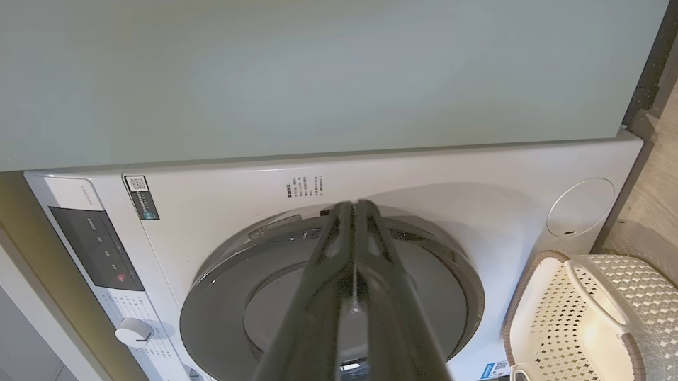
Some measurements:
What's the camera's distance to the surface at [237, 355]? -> 24.6 in
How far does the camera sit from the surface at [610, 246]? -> 21.8 in
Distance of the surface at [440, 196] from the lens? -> 18.4 in
